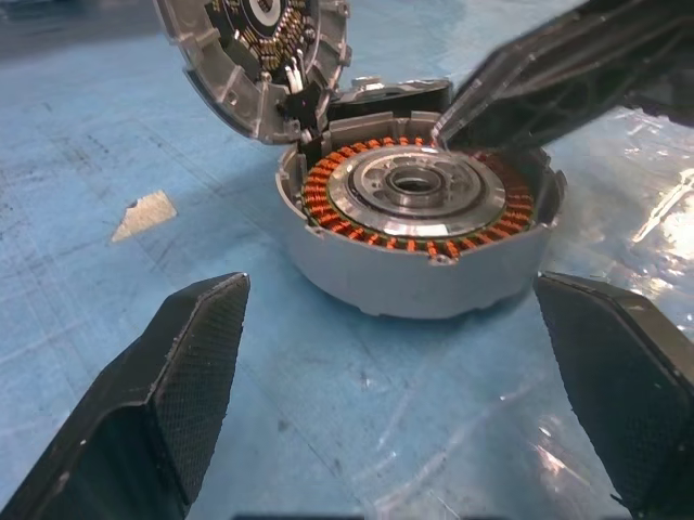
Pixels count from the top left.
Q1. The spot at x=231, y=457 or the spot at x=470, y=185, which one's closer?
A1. the spot at x=231, y=457

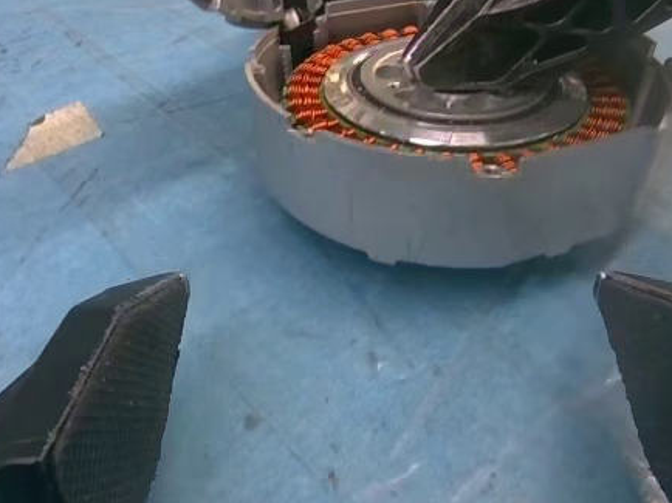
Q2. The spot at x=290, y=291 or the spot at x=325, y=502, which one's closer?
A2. the spot at x=325, y=502

